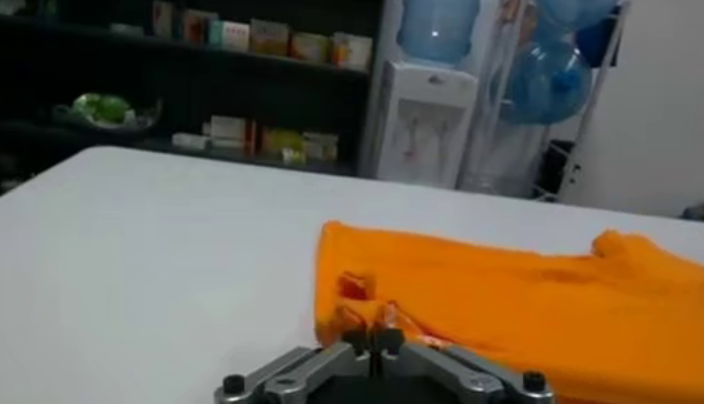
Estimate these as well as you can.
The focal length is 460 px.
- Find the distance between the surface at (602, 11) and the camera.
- ~149.8 centimetres
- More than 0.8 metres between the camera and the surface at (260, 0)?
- yes
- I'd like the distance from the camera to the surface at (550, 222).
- ~62.0 centimetres
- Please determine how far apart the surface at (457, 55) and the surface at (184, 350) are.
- ~157.1 centimetres
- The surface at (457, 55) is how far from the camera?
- ~165.4 centimetres
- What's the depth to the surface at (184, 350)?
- ~29.6 centimetres
